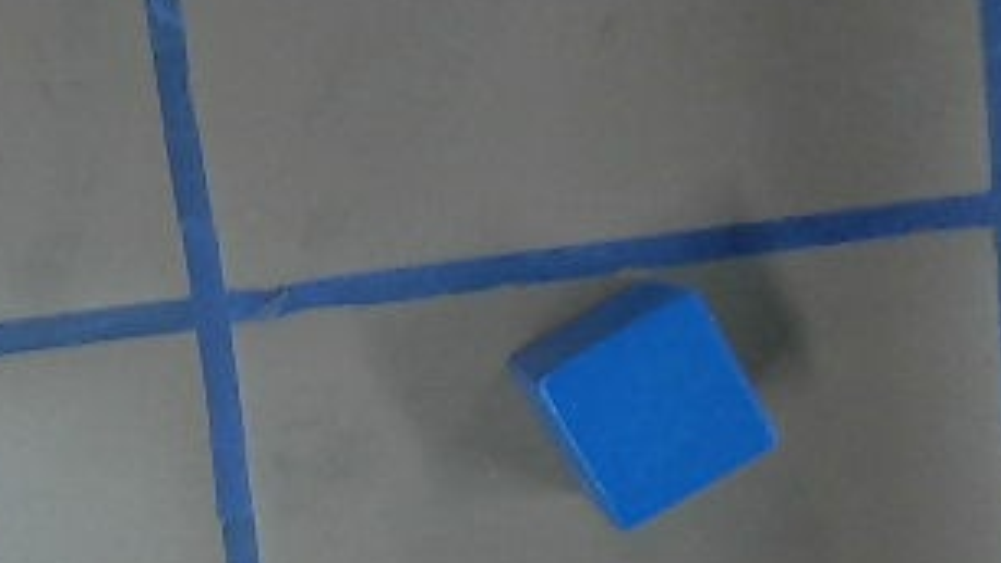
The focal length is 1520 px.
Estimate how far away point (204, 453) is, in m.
0.448
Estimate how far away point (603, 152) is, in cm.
44.1
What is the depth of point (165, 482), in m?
0.449
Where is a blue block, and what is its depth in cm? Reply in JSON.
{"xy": [639, 391], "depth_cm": 40.1}
